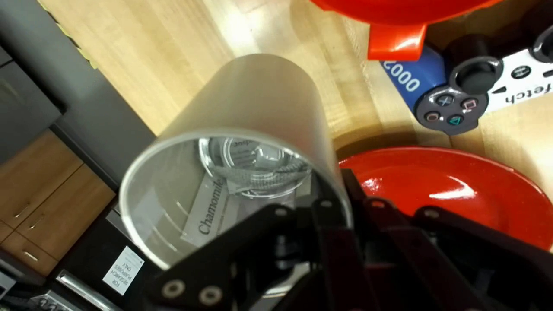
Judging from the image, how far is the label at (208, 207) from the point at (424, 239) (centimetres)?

Roughly 13.1 cm

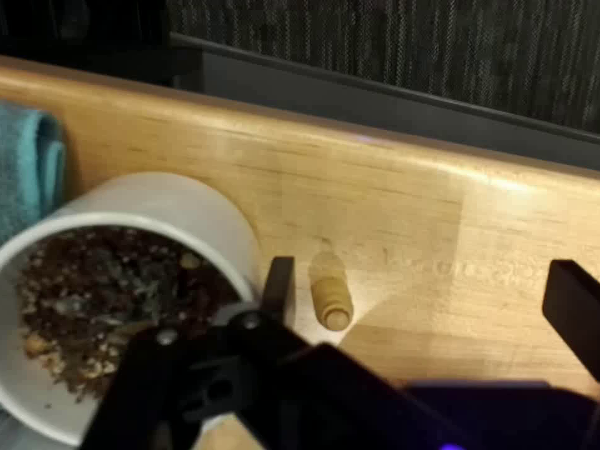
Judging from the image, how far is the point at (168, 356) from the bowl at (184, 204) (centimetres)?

Roughly 6.0 cm

